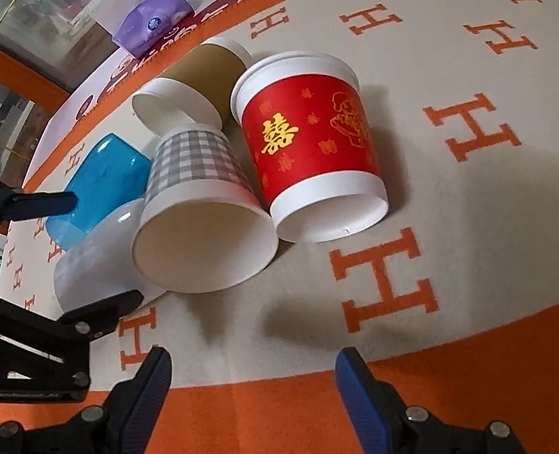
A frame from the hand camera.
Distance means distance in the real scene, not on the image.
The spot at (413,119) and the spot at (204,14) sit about 40.1 cm from each other.
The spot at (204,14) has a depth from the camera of 39.2 cm.
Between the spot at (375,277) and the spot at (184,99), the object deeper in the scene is the spot at (184,99).
